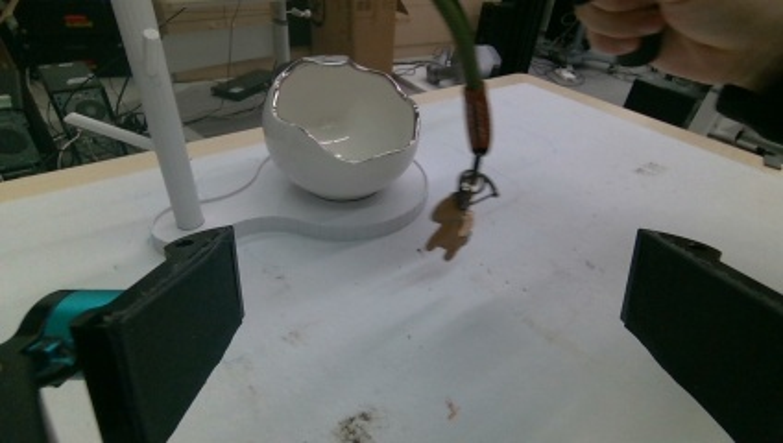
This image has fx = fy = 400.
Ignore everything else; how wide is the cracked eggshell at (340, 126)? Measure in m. 0.128
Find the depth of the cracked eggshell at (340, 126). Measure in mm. 398
